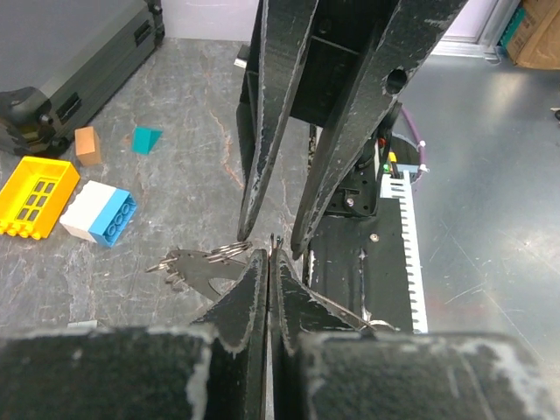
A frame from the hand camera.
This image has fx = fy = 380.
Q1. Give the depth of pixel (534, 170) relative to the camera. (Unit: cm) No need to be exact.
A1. around 52 cm

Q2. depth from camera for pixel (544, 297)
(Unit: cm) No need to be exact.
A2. around 42 cm

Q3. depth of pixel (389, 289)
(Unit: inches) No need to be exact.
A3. around 17 in

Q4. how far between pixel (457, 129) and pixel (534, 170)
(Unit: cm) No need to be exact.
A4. around 12 cm

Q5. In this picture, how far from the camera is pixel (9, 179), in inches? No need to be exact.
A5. around 18 in

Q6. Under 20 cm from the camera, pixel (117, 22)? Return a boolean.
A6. false

